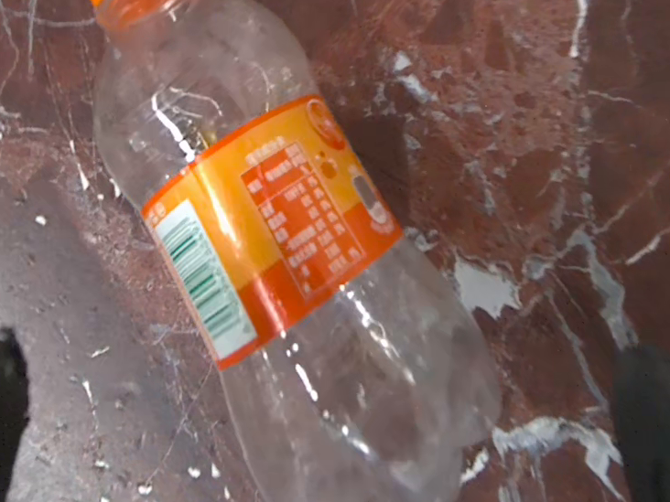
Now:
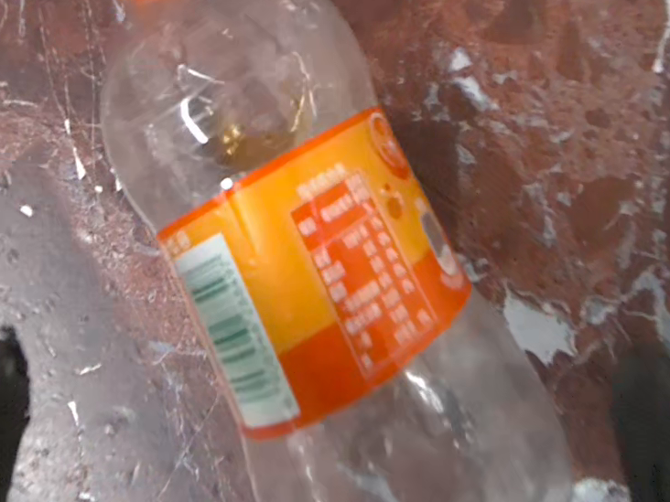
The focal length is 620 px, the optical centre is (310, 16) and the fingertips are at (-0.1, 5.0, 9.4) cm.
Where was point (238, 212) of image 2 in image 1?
[200, 180]
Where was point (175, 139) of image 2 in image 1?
[158, 143]
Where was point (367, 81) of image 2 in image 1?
[311, 79]
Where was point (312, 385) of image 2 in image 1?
[265, 312]
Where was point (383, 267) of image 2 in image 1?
[318, 214]
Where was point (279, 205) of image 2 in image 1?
[232, 171]
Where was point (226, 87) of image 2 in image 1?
[196, 93]
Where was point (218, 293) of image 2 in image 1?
[189, 248]
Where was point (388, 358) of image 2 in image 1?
[324, 285]
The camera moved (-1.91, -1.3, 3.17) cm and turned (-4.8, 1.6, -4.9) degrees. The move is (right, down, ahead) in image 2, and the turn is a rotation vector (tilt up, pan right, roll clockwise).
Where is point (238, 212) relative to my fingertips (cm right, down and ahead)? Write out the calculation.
Same point in image 1: (200, 180)
Lens distortion: small
Corrected for the turn = (200, 180) rotated by (4.8, -1.6, 4.9) degrees = (173, 116)
Parallax in y = 116 - 212 = -96 px
Pixels from centre = 116 - 16 = 100 px
Depth = (focal length * move down - pixels from centre * move ahead) / parallax = (620 * (-1.3) - 100 * 3.17) / (-96) = (-806 - 317) / (-96) = -1123 / (-96) = 11.7 cm
Right of the camera ~ -1.4 cm
Down from the camera ~ 3.5 cm
Offset = (right, down, depth) - fingertips = (-1.4, 3.5, 11.7) - (-0.1, 5.0, 9.4) = (-1.3, -1.5, 2.3) cm
Between the fingers? no
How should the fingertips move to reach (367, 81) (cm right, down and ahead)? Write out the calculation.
Same point in image 1: (311, 79)
Lens distortion: small
Corrected for the turn = (311, 79) rotated by (4.8, -1.6, 4.9) degrees = (291, 26)
Parallax in x = 291 - 367 = -76 px
Pixels from centre = 291 - 310 = -19 px
Depth = (focal length * move right - pixels from centre * move ahead) / parallax = (620 * (-1.91) - (-19) * 3.17) / (-76) = (-1184.2 - (-60.23)) / (-76) = -1123.97 / (-76) = 14.8 cm
Right of the camera ~ 1.3 cm
Down from the camera ~ 1.4 cm
Offset = (right, down, depth) - fingertips = (1.3, 1.4, 14.8) - (-0.1, 5.0, 9.4) = (1.4, -3.6, 5.4) cm
Between the fingers? no
